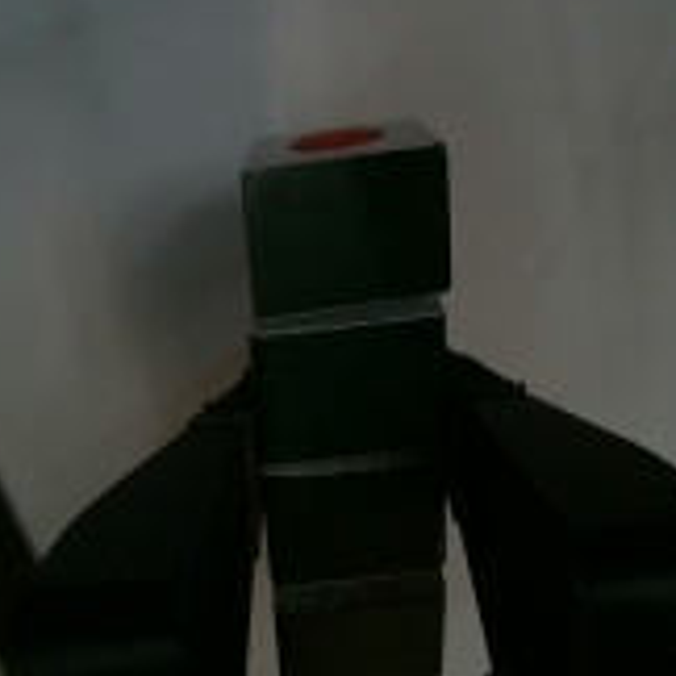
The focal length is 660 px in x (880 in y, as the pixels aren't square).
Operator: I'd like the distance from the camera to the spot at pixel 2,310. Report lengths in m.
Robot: 0.177 meters
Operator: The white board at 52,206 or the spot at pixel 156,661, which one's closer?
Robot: the spot at pixel 156,661
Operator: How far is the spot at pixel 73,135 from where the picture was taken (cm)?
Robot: 17.3 centimeters
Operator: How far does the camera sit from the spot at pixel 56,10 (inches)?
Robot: 6.5 inches
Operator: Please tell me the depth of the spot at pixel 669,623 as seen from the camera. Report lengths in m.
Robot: 0.073 meters
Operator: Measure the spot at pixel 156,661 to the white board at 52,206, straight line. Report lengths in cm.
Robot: 13.0 centimeters
